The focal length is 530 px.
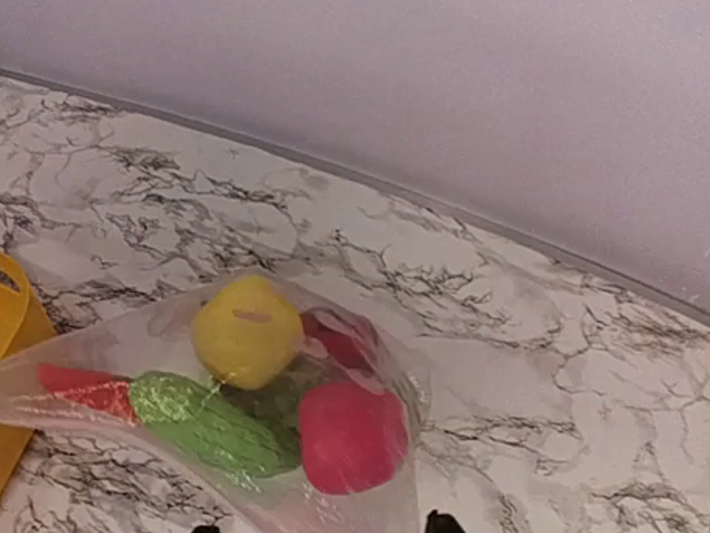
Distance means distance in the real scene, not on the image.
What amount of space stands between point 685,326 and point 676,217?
0.423 feet

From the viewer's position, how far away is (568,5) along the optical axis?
371mm

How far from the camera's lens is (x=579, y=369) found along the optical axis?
18.92 inches

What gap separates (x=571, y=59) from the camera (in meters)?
0.407

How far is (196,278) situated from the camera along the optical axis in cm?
51.0

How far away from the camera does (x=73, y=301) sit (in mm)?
485

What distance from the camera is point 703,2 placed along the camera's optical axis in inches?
12.37

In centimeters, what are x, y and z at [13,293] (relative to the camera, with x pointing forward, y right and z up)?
(42.4, -31.5, -2.4)

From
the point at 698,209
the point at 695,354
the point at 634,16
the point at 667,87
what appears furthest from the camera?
the point at 695,354

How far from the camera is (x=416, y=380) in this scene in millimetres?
466

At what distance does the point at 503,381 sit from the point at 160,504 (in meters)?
0.317

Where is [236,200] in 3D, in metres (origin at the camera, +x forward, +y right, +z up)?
(0.568, -0.128, 0.072)

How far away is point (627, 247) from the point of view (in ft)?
1.731

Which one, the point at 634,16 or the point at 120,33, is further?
the point at 120,33

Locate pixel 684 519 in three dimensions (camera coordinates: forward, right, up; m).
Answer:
(0.398, 0.314, -0.232)

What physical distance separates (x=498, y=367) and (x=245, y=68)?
1.352ft

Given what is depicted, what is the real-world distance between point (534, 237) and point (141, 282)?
0.422 m

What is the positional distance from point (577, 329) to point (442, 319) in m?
0.141

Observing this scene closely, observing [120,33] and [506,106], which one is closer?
[506,106]

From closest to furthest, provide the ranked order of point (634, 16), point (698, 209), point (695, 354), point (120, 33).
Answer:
point (634, 16) → point (698, 209) → point (695, 354) → point (120, 33)

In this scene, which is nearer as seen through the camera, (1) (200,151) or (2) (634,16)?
(2) (634,16)

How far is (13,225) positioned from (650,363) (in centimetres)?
71.8

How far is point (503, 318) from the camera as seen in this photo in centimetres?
50.7
